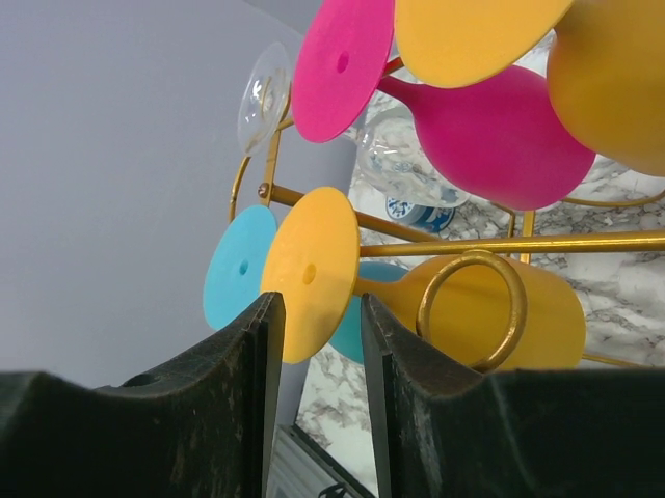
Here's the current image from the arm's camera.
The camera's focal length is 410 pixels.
Operator: Camera distance of the spot at pixel (513, 400) in centimetres? Use a full sentence.
Robot: Looking through the camera, the spot at pixel (513, 400) is about 3.2cm away.
Operator: What depth does the camera see the spot at pixel (514, 336) at in centimetres? Use a full sentence.
Robot: Relative to the camera, the spot at pixel (514, 336) sits at a depth of 9.9cm.
Operator: Tell me if the spot at pixel (629, 175) is beyond 20cm from the camera. Write 1 for yes and 0 for no.
Robot: 1
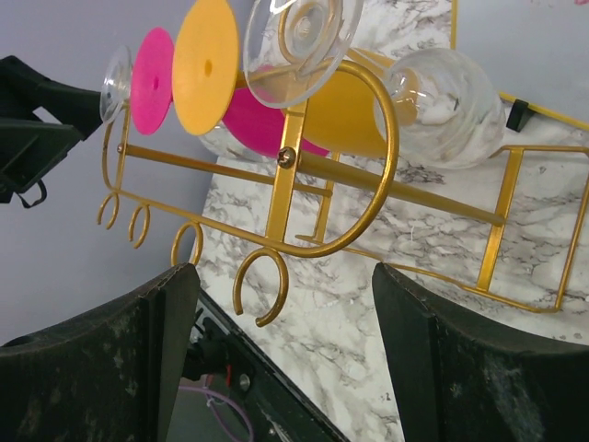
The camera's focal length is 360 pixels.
Operator: Camera distance of the spot at pixel (329, 390) in centimetres? Use a full sentence.
Robot: Looking through the camera, the spot at pixel (329, 390) is about 54.2cm away.
Operator: What depth does the camera see the spot at pixel (359, 225) at in centimetres? Use a full sentence.
Robot: Relative to the camera, the spot at pixel (359, 225) sits at a depth of 12.9cm.
Operator: Tell me if the spot at pixel (76, 334) is beyond 4.9cm from the camera. Write 1 for yes and 0 for no.
Robot: 1
